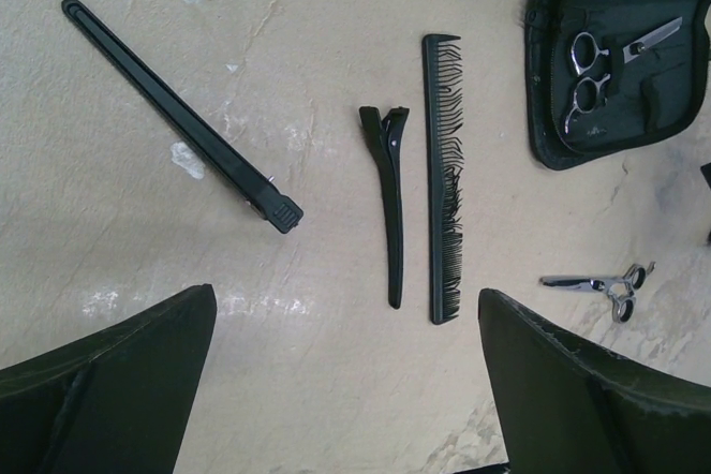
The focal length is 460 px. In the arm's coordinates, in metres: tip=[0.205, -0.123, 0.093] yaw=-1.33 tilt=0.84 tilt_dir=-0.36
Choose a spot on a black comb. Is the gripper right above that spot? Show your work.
Black comb: at (443, 69)
Where the gripper would land: (255, 244)
Gap right in the image: about 0.109 m
Gap up in the image: about 0.088 m
Image right, in the arm's axes = (cos(yaw), sin(yaw)) = (cos(-1.33), sin(-1.33)) = (0.238, -0.971)
Image up, in the arm's axes = (-sin(yaw), cos(yaw)) = (0.971, 0.238)
Move = gap right * image right + gap up * image up = 0.109 * (0.238, -0.971) + 0.088 * (0.971, 0.238) = (0.111, -0.085) m
New position = tip + move = (0.205, -0.123) + (0.111, -0.085) = (0.316, -0.208) m
Distance to move = sqrt(0.111^2 + (-0.085)^2) = 0.140 m
Lined up (within 0.02 m)? 0.140 >= 0.02, so no
